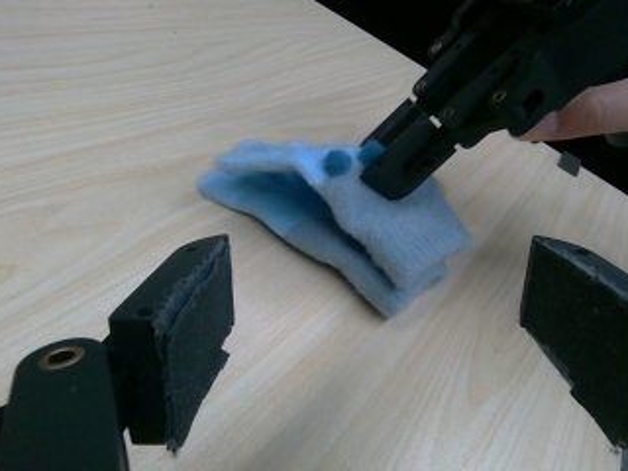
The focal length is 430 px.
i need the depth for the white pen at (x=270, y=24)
I'd need a view that shows the white pen, and this one doesn't.
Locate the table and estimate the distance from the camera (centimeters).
(x=613, y=197), 39.7 centimetres
